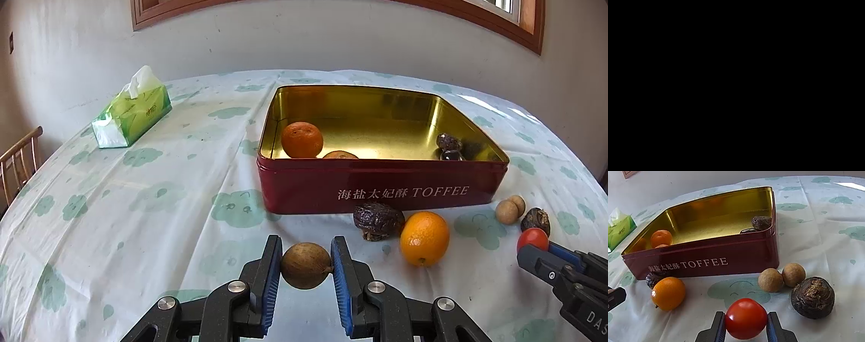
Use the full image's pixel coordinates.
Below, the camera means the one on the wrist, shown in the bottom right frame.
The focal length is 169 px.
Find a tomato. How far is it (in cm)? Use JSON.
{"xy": [746, 318], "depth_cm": 10.6}
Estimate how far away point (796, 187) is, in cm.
40.0
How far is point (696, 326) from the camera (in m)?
0.154
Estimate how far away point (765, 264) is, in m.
0.182
